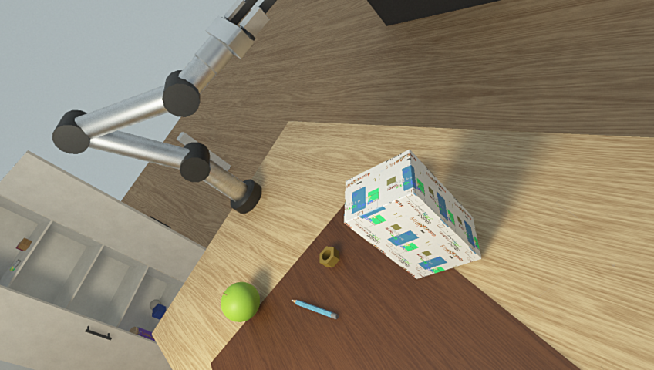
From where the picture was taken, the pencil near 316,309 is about twenty-eight inches away.
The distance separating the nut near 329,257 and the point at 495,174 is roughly twelve inches.
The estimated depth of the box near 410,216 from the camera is twenty inches.
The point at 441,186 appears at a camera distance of twenty-two inches.
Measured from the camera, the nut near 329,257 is twenty-nine inches away.
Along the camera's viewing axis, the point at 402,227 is twenty inches out.
